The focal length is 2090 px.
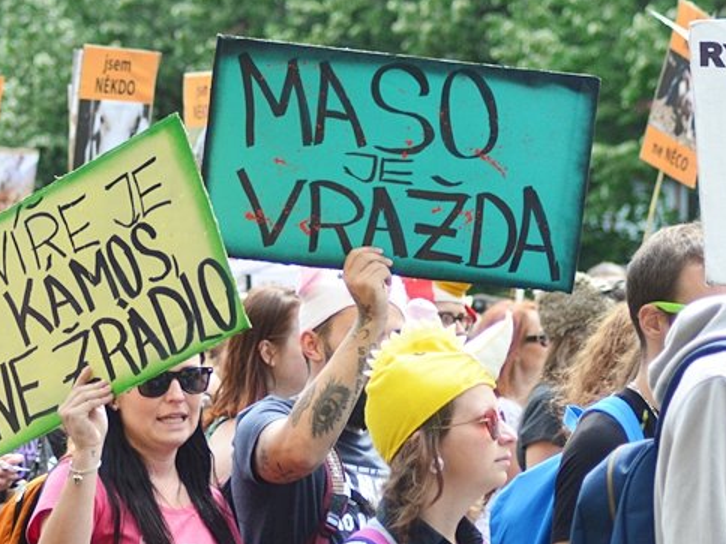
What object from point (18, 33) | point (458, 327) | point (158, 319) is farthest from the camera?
point (18, 33)

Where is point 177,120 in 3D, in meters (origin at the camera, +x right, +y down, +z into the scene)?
(-0.39, -0.32, 4.41)

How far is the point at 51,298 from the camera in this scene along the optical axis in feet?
15.0

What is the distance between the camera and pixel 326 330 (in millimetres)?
5630

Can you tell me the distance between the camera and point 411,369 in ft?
14.4

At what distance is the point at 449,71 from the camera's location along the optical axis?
4884 mm

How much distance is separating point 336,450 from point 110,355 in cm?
105

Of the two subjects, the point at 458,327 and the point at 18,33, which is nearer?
the point at 458,327

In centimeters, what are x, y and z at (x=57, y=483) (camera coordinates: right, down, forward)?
(-67, 46, 459)

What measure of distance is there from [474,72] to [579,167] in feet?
1.09

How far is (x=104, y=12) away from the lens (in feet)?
92.0

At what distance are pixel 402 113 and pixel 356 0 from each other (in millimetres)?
22105

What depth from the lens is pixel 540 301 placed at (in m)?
8.00

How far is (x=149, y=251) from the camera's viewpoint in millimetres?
4491

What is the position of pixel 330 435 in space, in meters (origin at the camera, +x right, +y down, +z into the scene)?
(-0.07, 0.37, 4.78)

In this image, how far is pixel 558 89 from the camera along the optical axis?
4.92 metres

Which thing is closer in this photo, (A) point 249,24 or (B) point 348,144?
(B) point 348,144

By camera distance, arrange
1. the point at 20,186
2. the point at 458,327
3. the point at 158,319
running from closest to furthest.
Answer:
the point at 158,319 < the point at 458,327 < the point at 20,186

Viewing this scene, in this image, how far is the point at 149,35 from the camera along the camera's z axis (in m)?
28.1

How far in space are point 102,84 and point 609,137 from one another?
14.2 meters

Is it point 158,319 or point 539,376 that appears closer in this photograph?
point 158,319

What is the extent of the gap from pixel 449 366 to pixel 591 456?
511mm

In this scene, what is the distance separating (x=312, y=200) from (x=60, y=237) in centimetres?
60
